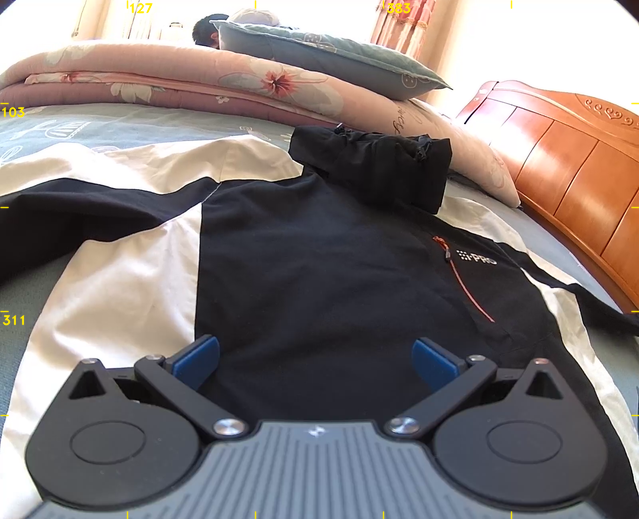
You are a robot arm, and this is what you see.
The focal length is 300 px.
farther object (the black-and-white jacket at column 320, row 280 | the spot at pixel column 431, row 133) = the spot at pixel column 431, row 133
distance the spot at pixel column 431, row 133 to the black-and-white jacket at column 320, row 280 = 77 cm
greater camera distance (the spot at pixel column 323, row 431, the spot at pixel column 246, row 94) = the spot at pixel column 246, row 94
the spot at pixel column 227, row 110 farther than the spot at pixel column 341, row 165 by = 27 cm
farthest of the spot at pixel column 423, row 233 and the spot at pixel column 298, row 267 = the spot at pixel column 423, row 233
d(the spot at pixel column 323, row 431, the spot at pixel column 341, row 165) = 36 cm
